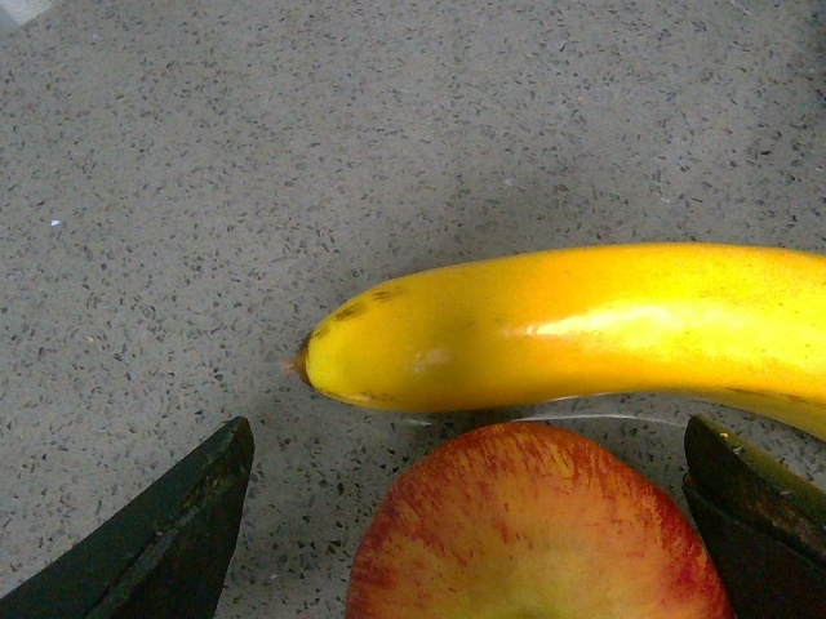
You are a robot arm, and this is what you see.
Query: up/down in my cam frame to face the long banana
(1) up (2) down
Result: 1
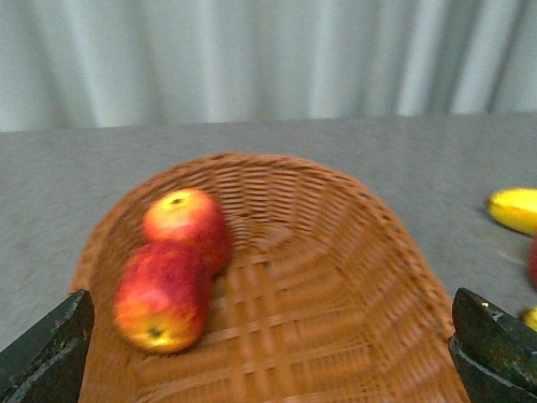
Query: up/down in my cam frame to face the wicker basket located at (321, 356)
(1) up (2) down
Result: 2
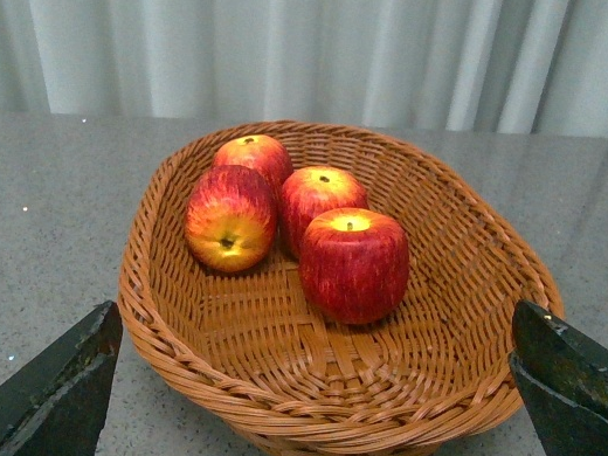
Query: up/down in my cam frame to face the wicker basket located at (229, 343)
(1) up (2) down
Result: 2
